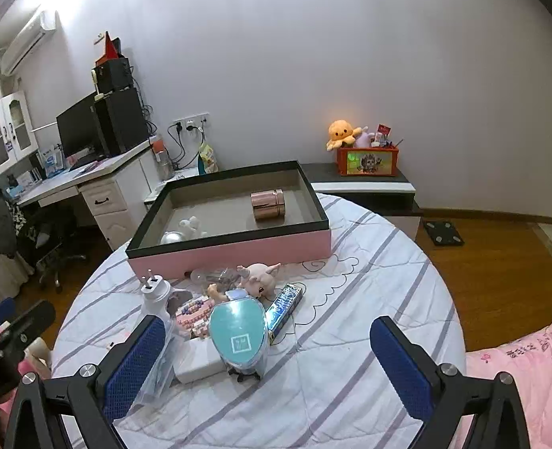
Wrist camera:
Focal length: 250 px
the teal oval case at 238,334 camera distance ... 19.1 centimeters
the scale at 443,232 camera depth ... 136.7 centimeters
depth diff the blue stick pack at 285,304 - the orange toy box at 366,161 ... -94.7 centimeters
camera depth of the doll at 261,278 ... 26.0 centimeters
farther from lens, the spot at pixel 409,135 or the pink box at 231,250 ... The spot at pixel 409,135
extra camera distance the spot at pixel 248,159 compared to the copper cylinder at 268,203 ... 109.3 centimeters
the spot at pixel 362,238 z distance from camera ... 34.4 centimeters
